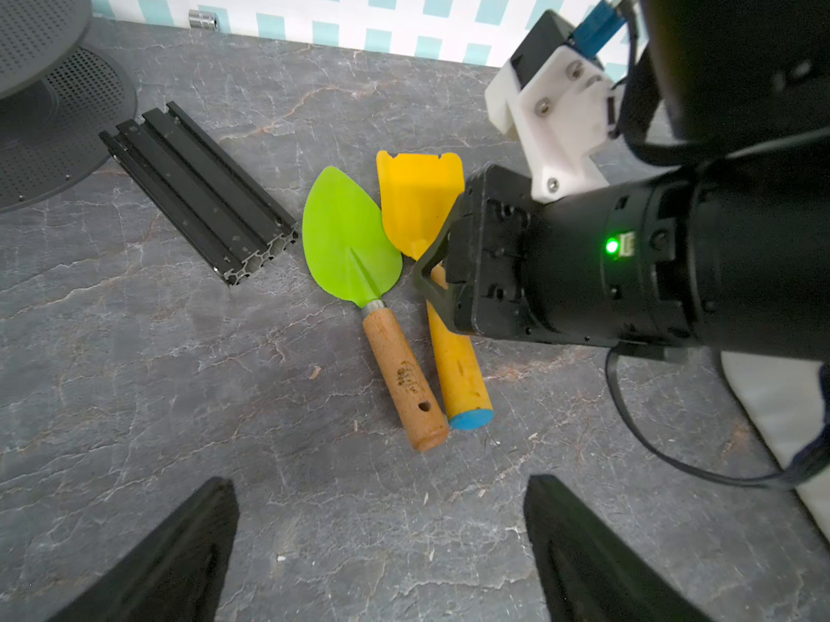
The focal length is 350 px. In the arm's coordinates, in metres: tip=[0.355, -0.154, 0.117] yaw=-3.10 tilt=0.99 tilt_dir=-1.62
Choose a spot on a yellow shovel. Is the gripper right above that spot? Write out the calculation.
Yellow shovel: at (420, 180)
Where the gripper would land: (349, 503)
Gap right in the image ≈ 0.048 m
Gap up in the image ≈ 0.209 m
Image right, in the arm's axes = (cos(yaw), sin(yaw)) = (cos(-3.10), sin(-3.10)) = (-0.999, -0.042)
Image up, in the arm's axes = (-sin(yaw), cos(yaw)) = (0.042, -0.999)
Move = gap right * image right + gap up * image up = 0.048 * (-0.999, -0.042) + 0.209 * (0.042, -0.999) = (-0.039, -0.211) m
Target = tip + move = (0.355, -0.154) + (-0.039, -0.211) = (0.316, -0.365) m
Distance to move = sqrt((-0.039)^2 + (-0.211)^2) = 0.215 m
Lined up (within 0.02 m)? 0.215 >= 0.02, so no
